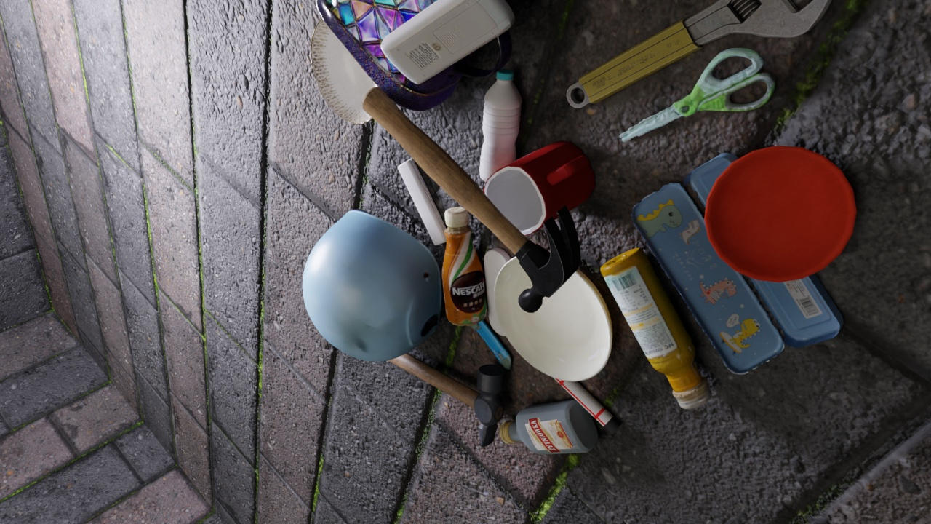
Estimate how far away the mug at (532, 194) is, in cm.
74.9
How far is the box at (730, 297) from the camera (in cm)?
67.3
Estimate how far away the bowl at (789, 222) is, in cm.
60.7
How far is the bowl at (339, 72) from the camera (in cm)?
90.8
